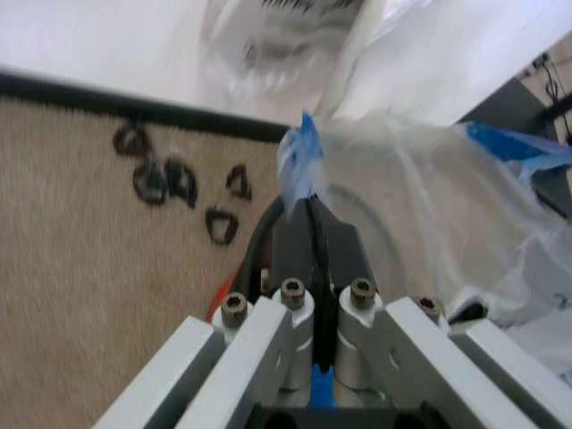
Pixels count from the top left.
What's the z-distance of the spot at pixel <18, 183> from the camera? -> 42.6cm.
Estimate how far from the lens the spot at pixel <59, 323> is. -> 40.3cm.
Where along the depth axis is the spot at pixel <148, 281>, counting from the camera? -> 47.2cm.
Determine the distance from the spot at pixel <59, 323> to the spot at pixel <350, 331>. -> 46.9cm.
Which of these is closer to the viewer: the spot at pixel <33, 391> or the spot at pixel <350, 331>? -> The spot at pixel <350, 331>.
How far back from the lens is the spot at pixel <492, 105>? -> 107.4cm.
